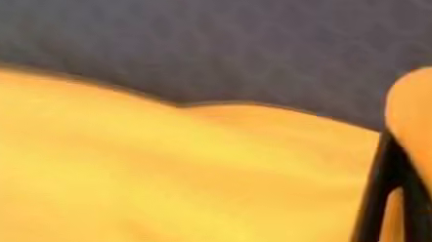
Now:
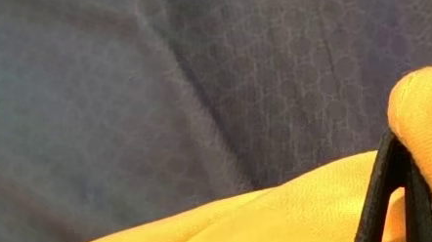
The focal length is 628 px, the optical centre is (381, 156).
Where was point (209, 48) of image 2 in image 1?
out of view
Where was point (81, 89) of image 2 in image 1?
out of view
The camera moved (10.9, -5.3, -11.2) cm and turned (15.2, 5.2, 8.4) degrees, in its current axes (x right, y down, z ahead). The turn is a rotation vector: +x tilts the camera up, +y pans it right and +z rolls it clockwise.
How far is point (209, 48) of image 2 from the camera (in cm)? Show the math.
Match in image 1: out of view, so can't triangulate
Estimated depth: about 20.1 cm
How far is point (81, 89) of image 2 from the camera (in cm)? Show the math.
Match in image 1: out of view, so can't triangulate
Estimated depth: about 22.9 cm
